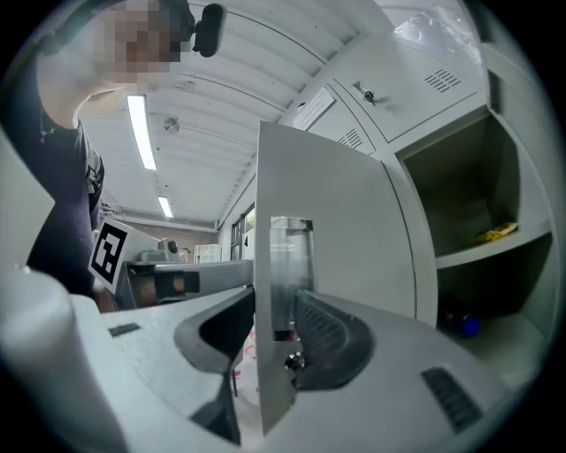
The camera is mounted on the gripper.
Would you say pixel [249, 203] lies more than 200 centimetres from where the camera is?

yes

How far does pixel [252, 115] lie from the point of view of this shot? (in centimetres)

Estimated at 136.8 centimetres.

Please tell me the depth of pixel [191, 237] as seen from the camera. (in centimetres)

I'd say 425.5 centimetres.

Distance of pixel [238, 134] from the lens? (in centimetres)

About 160.6 centimetres from the camera.

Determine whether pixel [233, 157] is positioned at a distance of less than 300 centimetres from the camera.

yes

